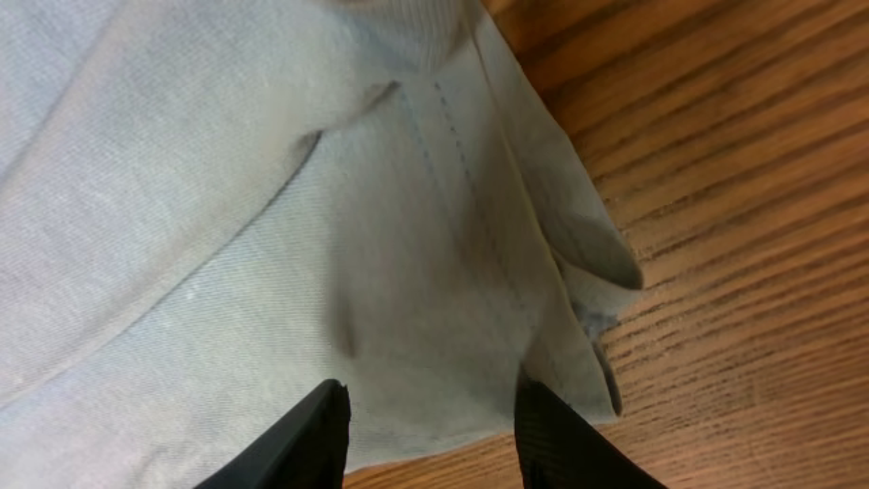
Q1. Please state the horizontal and vertical adjustment that aligns the gripper's axis with the cloth at (227, 273).
1: right by 5 centimetres and up by 2 centimetres
2: left by 5 centimetres and up by 2 centimetres
A1. 2: left by 5 centimetres and up by 2 centimetres

Q2. The cloth at (227, 273): how far in front of the fingers, along the direction the hand points (cm)? Roughly is fine.
A2. 2 centimetres

